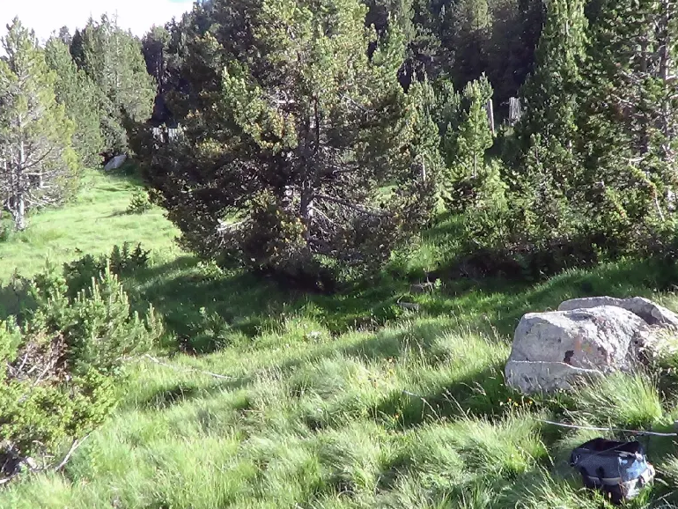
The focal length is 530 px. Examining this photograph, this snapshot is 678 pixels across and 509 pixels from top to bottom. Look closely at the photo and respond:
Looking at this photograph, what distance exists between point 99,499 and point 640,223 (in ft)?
27.1

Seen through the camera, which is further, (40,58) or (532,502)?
(40,58)

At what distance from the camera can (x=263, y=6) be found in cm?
949

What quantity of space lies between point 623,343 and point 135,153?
31.0 feet

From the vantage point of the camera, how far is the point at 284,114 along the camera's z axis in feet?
33.0

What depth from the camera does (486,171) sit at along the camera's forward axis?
14364 mm

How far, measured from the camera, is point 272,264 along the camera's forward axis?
952cm

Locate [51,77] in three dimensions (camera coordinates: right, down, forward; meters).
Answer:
(-15.61, -9.63, 28.70)

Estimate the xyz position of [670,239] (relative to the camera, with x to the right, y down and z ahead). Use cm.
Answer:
(480, -21, 761)

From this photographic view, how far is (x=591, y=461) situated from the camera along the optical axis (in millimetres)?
2706

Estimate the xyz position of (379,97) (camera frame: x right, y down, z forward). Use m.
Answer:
(0.77, -2.96, 9.93)

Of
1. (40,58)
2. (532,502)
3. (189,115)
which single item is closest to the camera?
(532,502)

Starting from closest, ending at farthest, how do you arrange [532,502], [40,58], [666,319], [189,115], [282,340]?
[532,502] → [666,319] → [282,340] → [189,115] → [40,58]

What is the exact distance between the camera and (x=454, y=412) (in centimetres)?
399

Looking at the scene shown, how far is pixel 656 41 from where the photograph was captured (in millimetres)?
12518

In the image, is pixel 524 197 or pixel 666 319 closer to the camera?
pixel 666 319

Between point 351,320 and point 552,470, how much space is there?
20.2ft

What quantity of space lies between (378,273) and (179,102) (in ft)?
18.4

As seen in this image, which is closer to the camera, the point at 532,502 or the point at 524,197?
the point at 532,502

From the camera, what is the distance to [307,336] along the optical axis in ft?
27.3

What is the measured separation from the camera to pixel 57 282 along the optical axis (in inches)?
234

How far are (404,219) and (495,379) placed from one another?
5720 mm

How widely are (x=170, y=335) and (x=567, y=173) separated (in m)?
8.47
